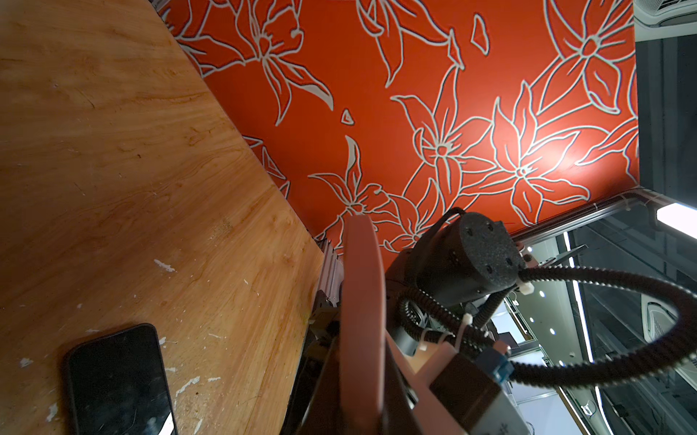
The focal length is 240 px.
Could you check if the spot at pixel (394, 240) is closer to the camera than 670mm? no
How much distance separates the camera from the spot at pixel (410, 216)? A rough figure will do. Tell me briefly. Roughly 803mm.
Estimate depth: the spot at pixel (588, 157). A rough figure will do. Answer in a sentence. Its depth is about 695mm.
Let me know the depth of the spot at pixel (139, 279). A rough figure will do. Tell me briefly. Approximately 300mm.
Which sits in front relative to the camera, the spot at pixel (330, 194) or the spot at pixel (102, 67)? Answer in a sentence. I'd say the spot at pixel (102, 67).
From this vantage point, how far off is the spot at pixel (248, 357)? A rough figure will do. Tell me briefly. Roughly 390mm.
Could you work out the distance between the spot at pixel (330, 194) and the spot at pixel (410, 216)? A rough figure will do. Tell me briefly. Somewhere around 271mm.
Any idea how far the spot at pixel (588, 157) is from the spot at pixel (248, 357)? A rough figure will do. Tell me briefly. approx 960mm
